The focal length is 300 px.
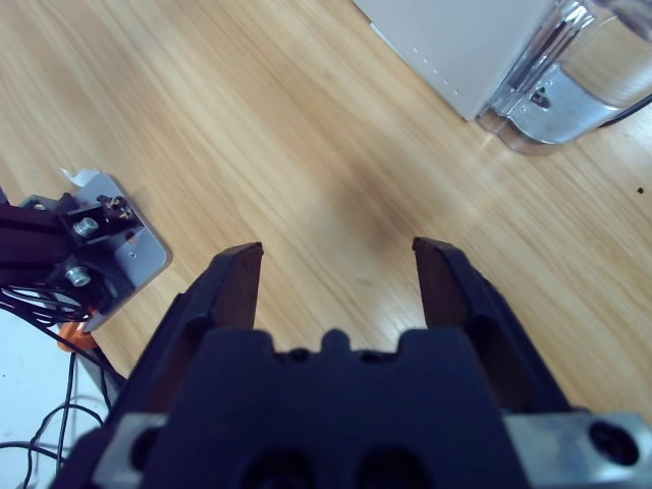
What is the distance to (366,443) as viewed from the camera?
0.042 m

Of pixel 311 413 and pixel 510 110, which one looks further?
pixel 510 110

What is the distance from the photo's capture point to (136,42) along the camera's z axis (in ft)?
0.947

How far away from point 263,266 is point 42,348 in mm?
238

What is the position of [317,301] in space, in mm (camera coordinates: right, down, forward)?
(-15, 36, 258)

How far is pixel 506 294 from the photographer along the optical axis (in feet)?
0.796

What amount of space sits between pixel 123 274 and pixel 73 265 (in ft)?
0.120

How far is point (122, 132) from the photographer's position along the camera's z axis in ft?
0.934

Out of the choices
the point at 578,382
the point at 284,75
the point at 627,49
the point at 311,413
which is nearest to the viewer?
the point at 311,413

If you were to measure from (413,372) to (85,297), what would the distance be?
11.98 inches

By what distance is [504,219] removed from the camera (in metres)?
0.245

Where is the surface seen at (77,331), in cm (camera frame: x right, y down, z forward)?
(-23.0, 6.5, 26.8)

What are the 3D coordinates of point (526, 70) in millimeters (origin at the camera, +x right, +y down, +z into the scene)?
(118, -116, 185)

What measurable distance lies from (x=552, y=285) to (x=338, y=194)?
0.615 feet

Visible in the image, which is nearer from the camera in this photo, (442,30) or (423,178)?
(442,30)

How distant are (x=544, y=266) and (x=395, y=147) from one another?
6.07 inches

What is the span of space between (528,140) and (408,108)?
0.097 m

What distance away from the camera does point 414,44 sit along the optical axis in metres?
0.237

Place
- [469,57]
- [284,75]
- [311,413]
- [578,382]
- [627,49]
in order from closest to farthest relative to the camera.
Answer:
1. [311,413]
2. [627,49]
3. [469,57]
4. [578,382]
5. [284,75]

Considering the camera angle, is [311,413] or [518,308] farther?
[518,308]

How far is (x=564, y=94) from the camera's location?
17.6 centimetres

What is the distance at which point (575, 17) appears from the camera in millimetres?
137

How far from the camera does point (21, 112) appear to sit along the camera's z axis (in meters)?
0.300
